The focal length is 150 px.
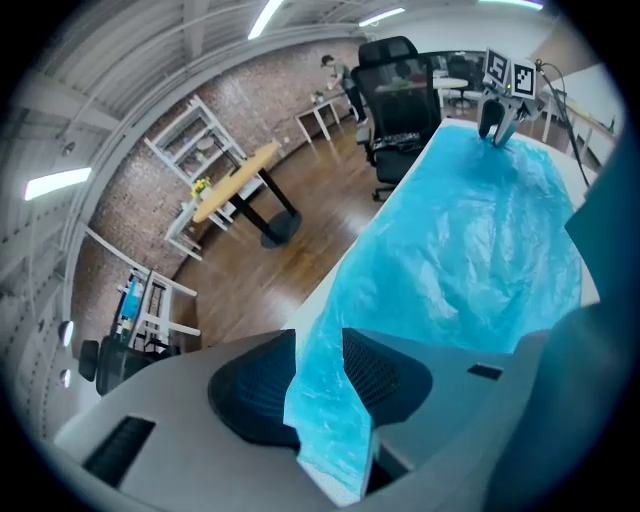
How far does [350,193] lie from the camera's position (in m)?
1.488

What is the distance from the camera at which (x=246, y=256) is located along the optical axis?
1.712m

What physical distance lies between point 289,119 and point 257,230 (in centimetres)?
281.8

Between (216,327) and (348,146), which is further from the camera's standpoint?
(348,146)

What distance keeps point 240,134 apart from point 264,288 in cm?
304.1

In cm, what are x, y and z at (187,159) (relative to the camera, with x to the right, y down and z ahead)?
(-235.8, -169.1, 200.0)

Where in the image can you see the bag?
(470, 230)

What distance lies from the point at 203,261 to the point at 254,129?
277.3 centimetres

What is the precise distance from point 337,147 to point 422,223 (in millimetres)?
2809

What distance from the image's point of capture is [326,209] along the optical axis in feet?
4.959

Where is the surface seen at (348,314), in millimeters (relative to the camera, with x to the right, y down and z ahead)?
(35, 68, 154)

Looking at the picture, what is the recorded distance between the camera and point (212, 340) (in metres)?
1.257

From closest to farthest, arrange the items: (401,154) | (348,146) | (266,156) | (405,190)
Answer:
(405,190), (401,154), (266,156), (348,146)

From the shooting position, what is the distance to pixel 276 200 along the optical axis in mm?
2165

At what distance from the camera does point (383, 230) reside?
0.623ft

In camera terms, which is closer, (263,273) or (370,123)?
(263,273)

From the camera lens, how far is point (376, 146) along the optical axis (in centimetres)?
87.0

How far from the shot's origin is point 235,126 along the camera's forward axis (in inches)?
87.75
